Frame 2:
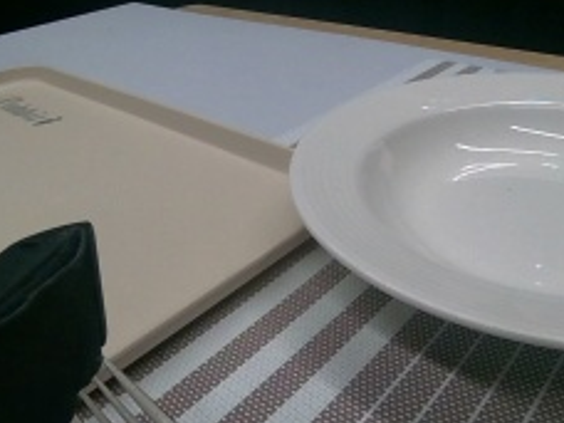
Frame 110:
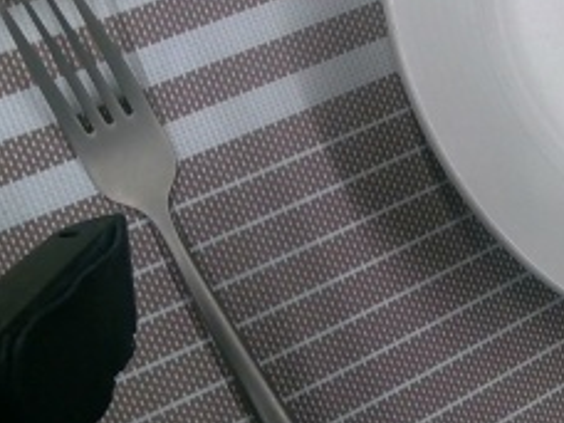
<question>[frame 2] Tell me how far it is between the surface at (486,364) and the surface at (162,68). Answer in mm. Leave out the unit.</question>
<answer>397</answer>
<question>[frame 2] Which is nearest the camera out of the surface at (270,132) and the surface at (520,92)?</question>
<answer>surface at (520,92)</answer>
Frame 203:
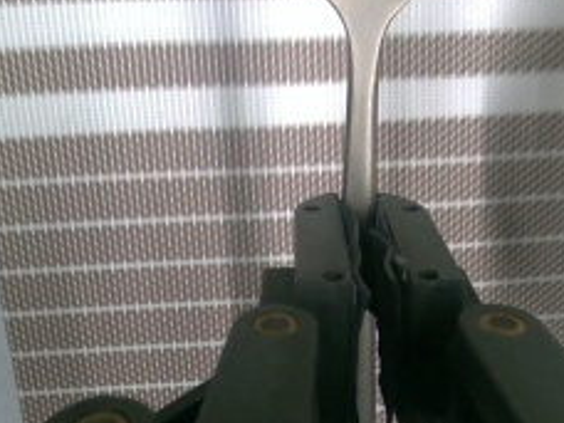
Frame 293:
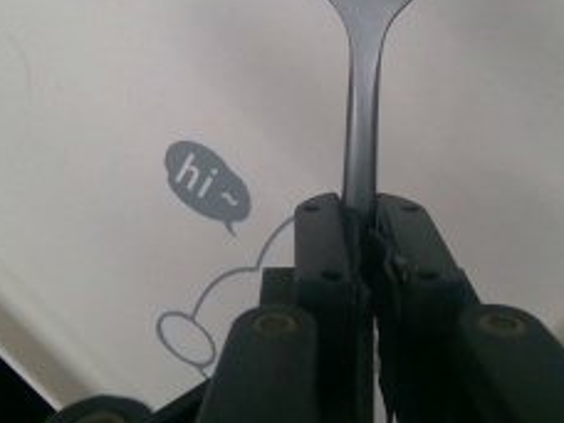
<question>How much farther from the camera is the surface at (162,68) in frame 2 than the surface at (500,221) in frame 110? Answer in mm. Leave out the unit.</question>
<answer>352</answer>
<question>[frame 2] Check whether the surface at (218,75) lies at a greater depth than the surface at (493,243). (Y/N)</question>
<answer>Y</answer>
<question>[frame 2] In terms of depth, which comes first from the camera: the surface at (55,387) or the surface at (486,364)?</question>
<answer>surface at (55,387)</answer>
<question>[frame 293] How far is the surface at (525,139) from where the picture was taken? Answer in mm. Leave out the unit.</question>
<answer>149</answer>
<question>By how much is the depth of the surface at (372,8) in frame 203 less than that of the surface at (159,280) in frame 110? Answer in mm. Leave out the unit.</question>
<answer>68</answer>
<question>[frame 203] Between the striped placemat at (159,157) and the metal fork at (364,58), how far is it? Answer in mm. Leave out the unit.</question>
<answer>77</answer>
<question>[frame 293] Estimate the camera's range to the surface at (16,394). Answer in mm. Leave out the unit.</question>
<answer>202</answer>
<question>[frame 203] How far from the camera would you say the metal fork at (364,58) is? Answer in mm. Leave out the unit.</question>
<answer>89</answer>
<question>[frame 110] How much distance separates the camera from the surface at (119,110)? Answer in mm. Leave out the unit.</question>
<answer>152</answer>
